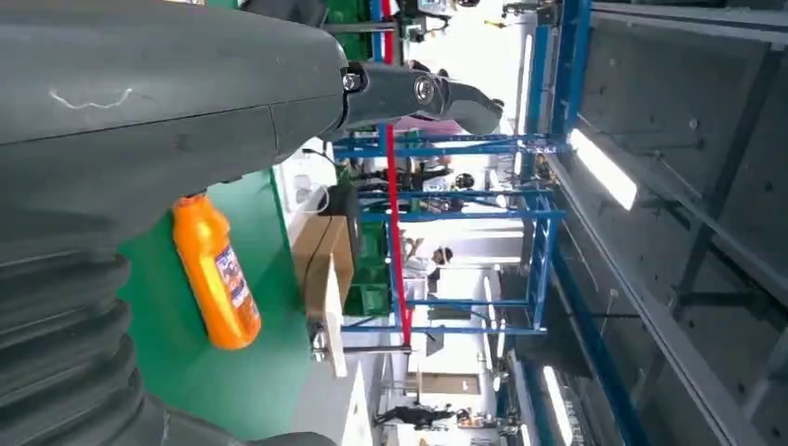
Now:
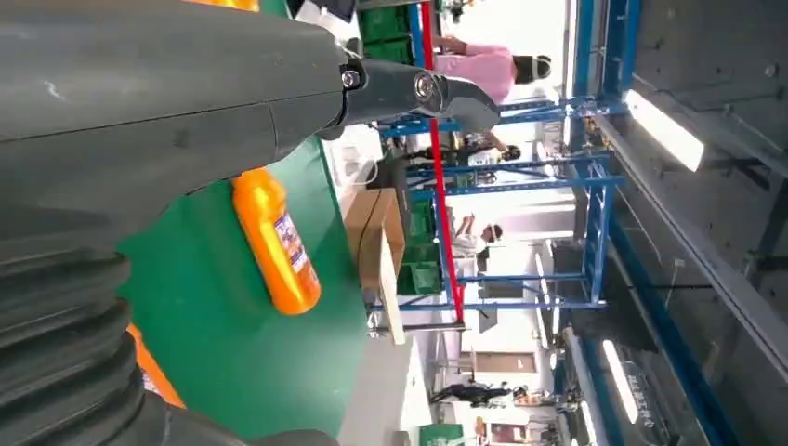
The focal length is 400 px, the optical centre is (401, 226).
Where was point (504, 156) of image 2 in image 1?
[458, 183]
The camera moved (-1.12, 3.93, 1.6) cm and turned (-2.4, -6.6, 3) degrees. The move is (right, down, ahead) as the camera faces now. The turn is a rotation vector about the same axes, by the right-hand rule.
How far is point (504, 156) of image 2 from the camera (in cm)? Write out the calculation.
In image 1: (458, 183)
Lens distortion: small
Without the rotation = (458, 183) rotated by (2.4, 6.6, -3) degrees = (504, 161)
Shift in y = 161 − 156 = 5 px, too small to triangulate
Depth by eye ≈ 387.6 cm
